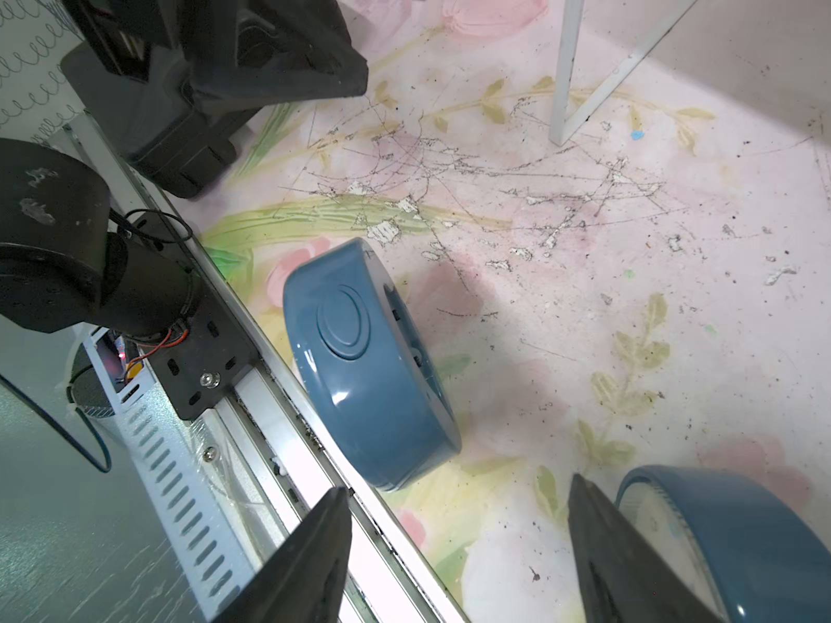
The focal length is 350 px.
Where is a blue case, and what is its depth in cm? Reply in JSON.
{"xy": [370, 377], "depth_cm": 13.5}
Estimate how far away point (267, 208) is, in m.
0.326
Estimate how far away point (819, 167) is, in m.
0.255
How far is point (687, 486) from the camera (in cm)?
14.0
